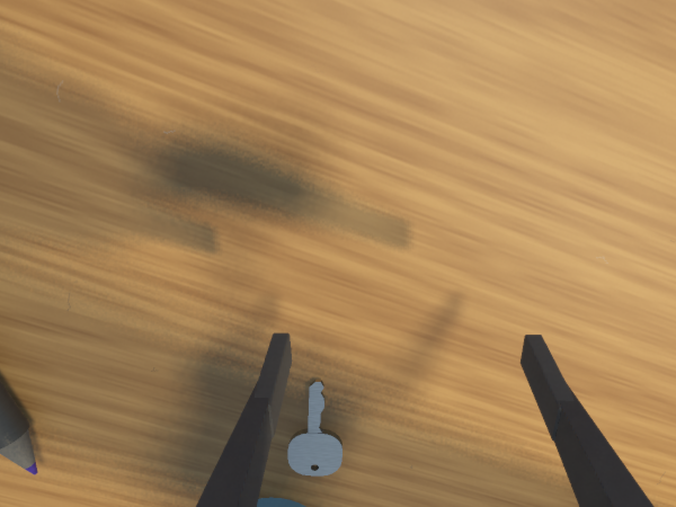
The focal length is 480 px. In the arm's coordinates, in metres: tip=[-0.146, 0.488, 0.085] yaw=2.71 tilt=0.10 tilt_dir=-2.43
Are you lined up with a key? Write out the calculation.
Key: at (316, 441)
Where the gripper would land: (392, 274)
Gap right in the picture ≈ -0.035 m
Gap up in the picture ≈ -0.086 m
Picture right, in the arm's axes = (cos(yaw), sin(yaw)) = (cos(2.71), sin(2.71)) = (-0.908, 0.418)
Picture up, in the arm's axes = (-sin(yaw), cos(yaw)) = (-0.418, -0.908)
Move = gap right × picture right + gap up × picture up = -0.035 × (-0.908, 0.418) + (-0.086) × (-0.418, -0.908) = (0.068, 0.063) m
Goal = tip + move = (-0.146, 0.488) + (0.068, 0.063) = (-0.078, 0.551) m
Length of the move = √(0.068² + 0.063²) = 0.093 m
Lined up (within 0.02 m)? 0.093 ≥ 0.02, so no
